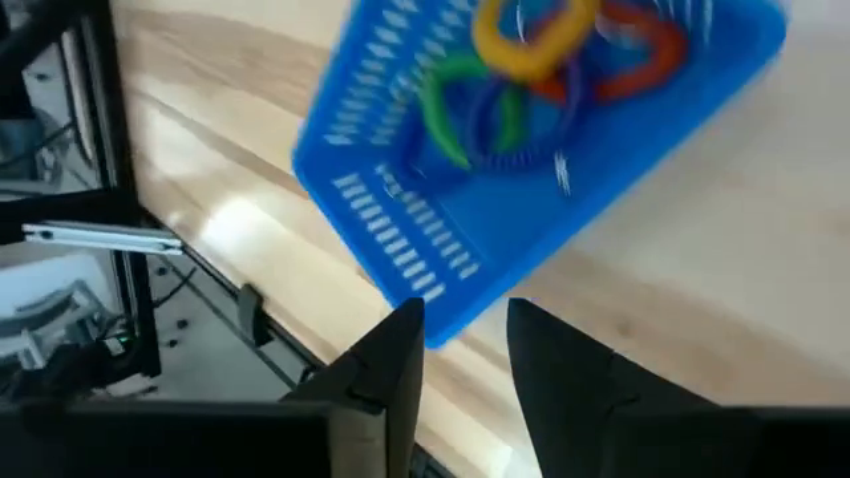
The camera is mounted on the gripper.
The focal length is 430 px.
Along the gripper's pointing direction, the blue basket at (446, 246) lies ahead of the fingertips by 10.7 centimeters.
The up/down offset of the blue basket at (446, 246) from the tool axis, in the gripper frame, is 2.3 centimeters down.
